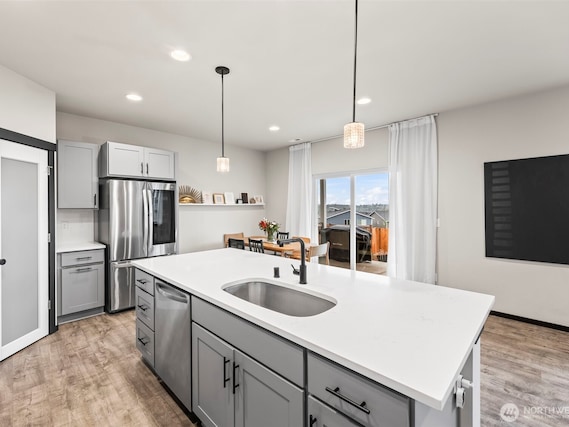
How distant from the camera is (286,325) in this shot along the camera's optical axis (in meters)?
1.20

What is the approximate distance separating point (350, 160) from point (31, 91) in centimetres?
457

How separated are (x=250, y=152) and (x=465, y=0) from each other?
494cm

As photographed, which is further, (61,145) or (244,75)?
(61,145)

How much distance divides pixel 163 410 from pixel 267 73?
9.97ft

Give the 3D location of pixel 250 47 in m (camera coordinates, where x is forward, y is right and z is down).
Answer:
(2.38, -0.29, -1.42)

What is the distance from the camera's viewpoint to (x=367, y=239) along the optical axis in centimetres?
526

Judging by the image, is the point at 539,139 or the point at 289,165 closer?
the point at 539,139

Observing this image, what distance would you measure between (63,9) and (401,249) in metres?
4.68

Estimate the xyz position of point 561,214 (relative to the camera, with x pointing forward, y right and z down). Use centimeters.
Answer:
(334, 314, 1)

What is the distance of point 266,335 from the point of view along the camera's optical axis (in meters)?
1.26

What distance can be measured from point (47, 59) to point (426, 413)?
12.0 ft

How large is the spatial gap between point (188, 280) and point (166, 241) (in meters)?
2.64

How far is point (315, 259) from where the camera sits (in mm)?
5793

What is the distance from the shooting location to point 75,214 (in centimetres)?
382

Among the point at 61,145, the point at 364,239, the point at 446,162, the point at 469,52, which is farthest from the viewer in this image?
the point at 364,239

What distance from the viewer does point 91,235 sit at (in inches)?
157

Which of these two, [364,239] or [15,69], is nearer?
[15,69]

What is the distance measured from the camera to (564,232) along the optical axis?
3325 mm

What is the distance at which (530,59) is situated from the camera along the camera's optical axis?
2.70 meters

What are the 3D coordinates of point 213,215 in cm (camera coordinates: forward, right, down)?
(570, -147, 4)

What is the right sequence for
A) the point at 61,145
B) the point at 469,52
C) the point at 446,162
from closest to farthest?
the point at 469,52 < the point at 61,145 < the point at 446,162

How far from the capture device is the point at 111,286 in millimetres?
3655
